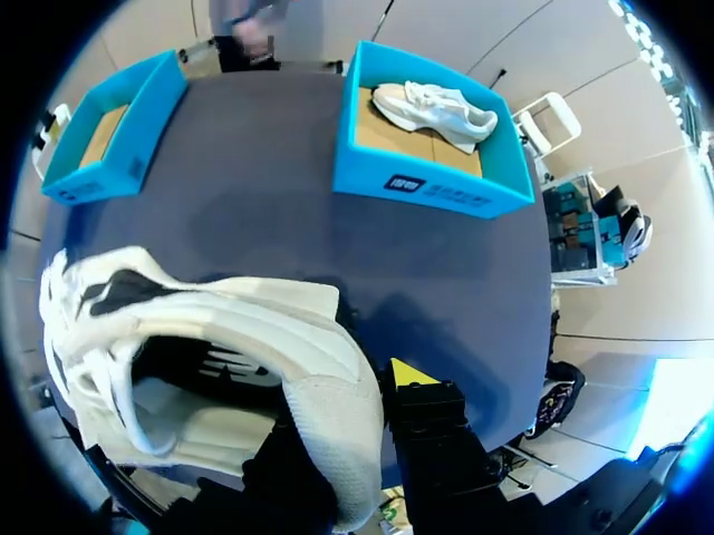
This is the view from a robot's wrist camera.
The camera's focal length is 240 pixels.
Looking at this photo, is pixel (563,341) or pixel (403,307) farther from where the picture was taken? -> pixel (563,341)
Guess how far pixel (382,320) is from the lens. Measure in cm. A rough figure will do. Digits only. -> 40
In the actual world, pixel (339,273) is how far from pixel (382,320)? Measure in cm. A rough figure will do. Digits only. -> 11
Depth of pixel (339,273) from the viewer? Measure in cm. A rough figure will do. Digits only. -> 39
